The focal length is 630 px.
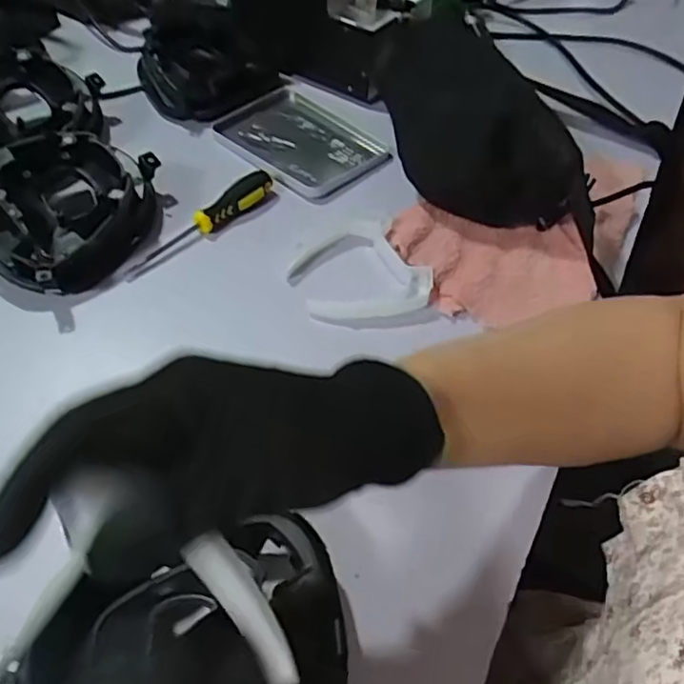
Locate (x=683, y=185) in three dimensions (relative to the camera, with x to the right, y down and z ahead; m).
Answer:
(0.423, -0.194, 0.775)

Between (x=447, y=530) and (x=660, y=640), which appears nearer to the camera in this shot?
(x=660, y=640)

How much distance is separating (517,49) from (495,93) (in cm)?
29.5

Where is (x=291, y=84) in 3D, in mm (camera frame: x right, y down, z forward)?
(-56, -285, 693)

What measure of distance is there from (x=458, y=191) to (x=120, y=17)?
1.632ft

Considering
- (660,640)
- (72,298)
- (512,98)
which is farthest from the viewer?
(512,98)

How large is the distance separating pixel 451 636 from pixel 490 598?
0.030 meters

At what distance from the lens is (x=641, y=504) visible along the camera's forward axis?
26.6 cm

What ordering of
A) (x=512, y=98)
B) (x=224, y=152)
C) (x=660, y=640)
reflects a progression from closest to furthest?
1. (x=660, y=640)
2. (x=512, y=98)
3. (x=224, y=152)

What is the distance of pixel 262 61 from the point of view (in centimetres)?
72.5

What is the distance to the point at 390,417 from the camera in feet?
0.862

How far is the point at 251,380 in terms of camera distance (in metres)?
0.252

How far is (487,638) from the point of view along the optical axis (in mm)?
335

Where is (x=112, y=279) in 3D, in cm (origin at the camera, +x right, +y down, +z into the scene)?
(-18.1, -4.9, 49.4)

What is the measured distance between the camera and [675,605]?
0.225 meters

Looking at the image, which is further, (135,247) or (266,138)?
(266,138)

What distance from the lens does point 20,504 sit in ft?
0.644

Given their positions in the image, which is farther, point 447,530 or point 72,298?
point 72,298

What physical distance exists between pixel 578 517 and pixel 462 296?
24.2cm

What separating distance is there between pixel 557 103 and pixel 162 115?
16.31 inches

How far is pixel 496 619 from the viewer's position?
340 mm

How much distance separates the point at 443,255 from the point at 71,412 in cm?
35.7

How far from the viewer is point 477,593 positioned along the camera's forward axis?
34.5 cm
